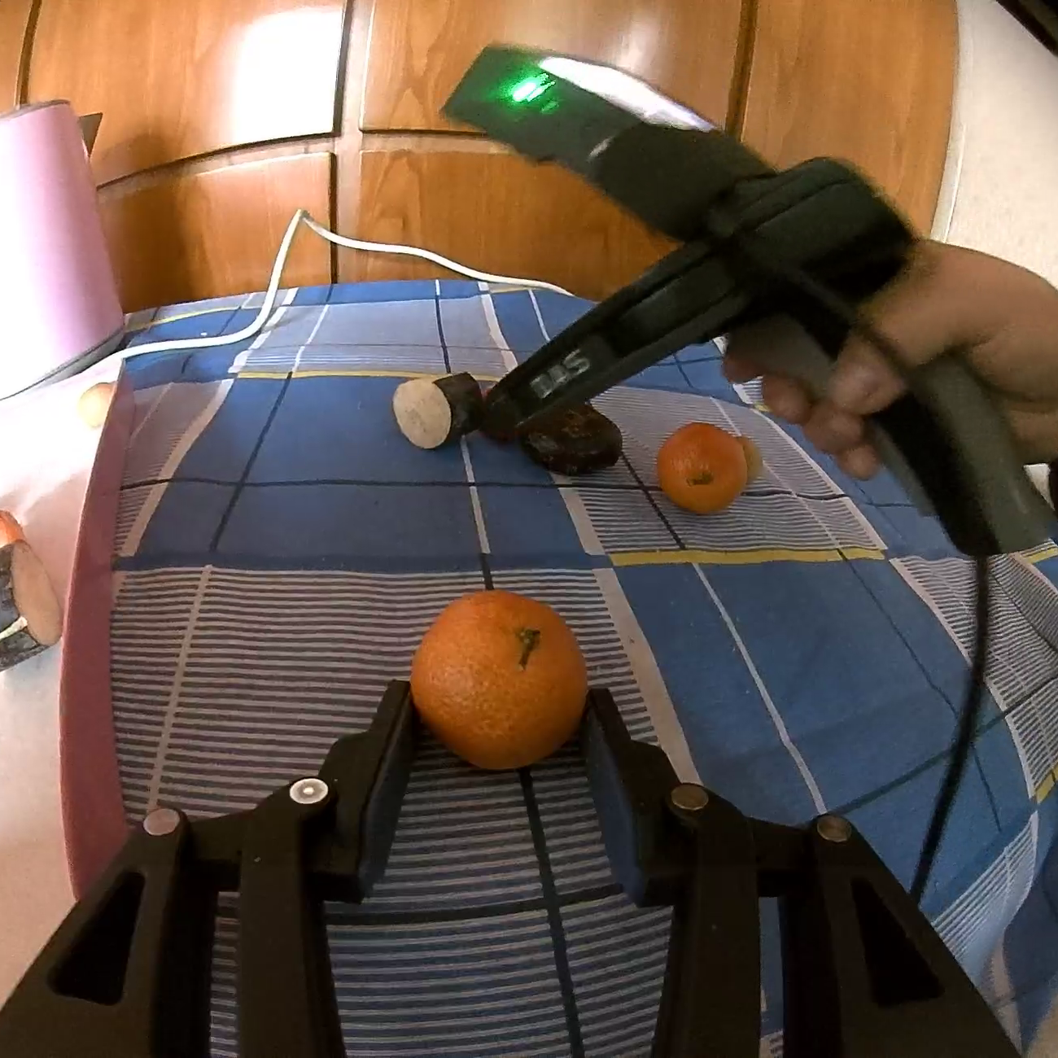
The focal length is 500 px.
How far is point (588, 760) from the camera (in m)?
0.10
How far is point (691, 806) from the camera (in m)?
0.07
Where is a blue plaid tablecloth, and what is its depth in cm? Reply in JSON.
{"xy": [355, 505], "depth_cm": 18.3}
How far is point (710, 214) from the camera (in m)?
0.08
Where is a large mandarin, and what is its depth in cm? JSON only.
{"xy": [498, 679], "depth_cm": 9.9}
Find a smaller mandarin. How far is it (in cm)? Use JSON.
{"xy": [701, 465], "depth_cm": 18.7}
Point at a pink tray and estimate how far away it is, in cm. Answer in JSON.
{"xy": [86, 587], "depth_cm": 10.9}
